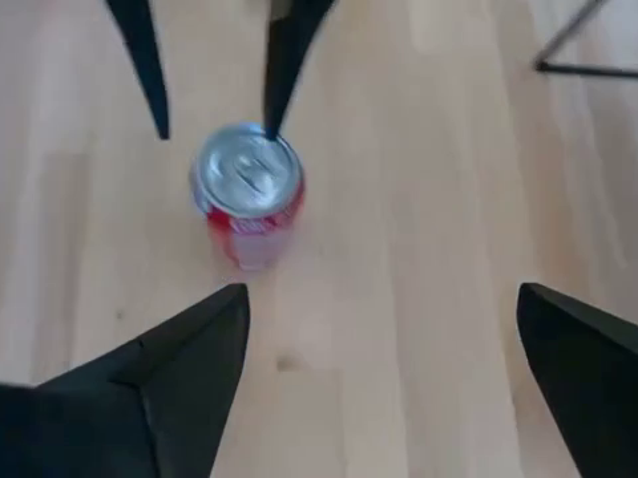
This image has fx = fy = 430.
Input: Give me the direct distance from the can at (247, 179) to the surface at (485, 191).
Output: 24.8 cm
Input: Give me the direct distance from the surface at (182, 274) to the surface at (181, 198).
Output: 6.1 cm
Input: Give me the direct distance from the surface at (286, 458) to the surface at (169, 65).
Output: 33.2 cm
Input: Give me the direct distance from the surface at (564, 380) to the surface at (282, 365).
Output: 25.9 cm
